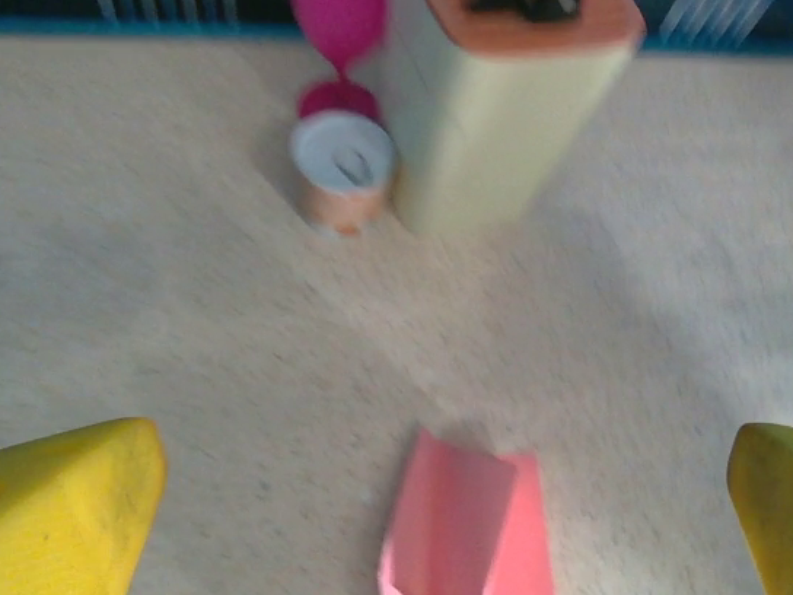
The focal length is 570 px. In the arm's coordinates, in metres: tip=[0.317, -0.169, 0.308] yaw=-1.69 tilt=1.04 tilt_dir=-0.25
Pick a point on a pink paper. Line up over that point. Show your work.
Pink paper: pixel (467, 535)
Spot straight below the gripper: (336, 554)
Gap right in the image ≈ 0.072 m
Gap up in the image ≈ 0.010 m
Image right, in the arm's axes = (cos(yaw), sin(yaw)) = (cos(-1.69), sin(-1.69)) = (-0.119, -0.993)
Image up, in the arm's axes = (-sin(yaw), cos(yaw)) = (0.993, -0.119)
Move = gap right · image right + gap up · image up = 0.072 · (-0.119, -0.993) + 0.010 · (0.993, -0.119) = (0.001, -0.073) m
Goal = tip + move = (0.317, -0.169) + (0.001, -0.073) = (0.318, -0.242) m
Length of the move = √(0.001² + (-0.073)²) = 0.073 m
Lined up before moving (within 0.02 m)? 0.073 ≥ 0.02, so no
